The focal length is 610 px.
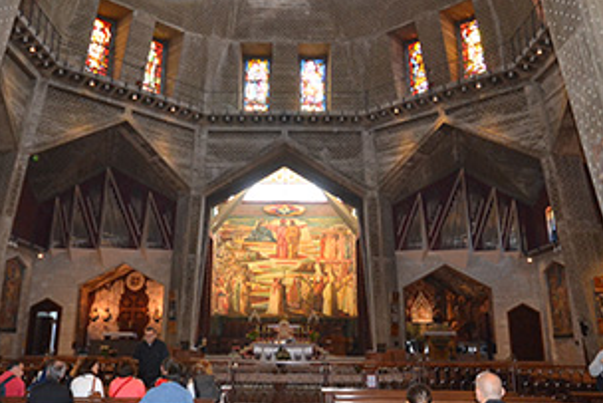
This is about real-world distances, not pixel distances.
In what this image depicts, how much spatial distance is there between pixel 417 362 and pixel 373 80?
9.26 metres

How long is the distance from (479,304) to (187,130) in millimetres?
11191

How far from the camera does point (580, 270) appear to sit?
14404mm

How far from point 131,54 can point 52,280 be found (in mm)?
7787

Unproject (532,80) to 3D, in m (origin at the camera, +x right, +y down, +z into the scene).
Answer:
(5.92, -3.14, 15.61)

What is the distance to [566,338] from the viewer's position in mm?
17173

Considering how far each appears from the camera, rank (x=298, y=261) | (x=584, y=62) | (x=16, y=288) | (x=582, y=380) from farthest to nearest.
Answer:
(x=298, y=261) → (x=16, y=288) → (x=582, y=380) → (x=584, y=62)

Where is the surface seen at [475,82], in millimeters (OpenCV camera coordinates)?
(4761, -3300, 16670)

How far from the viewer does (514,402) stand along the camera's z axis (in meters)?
6.61

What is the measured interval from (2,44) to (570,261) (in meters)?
12.8

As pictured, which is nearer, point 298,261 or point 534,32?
point 534,32

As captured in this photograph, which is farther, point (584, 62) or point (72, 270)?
point (72, 270)

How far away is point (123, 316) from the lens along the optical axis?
21343mm

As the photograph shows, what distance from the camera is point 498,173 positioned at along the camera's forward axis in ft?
62.3

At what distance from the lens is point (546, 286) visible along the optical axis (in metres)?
18.7

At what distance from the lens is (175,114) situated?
1882cm

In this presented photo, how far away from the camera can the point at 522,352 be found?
64.8ft

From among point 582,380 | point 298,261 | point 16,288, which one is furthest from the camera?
point 298,261

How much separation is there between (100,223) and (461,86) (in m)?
12.2

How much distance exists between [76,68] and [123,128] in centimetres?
234

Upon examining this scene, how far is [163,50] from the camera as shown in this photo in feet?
65.9

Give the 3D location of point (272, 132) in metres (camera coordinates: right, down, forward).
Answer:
(-0.94, -2.27, 19.52)

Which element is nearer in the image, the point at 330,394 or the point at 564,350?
the point at 330,394
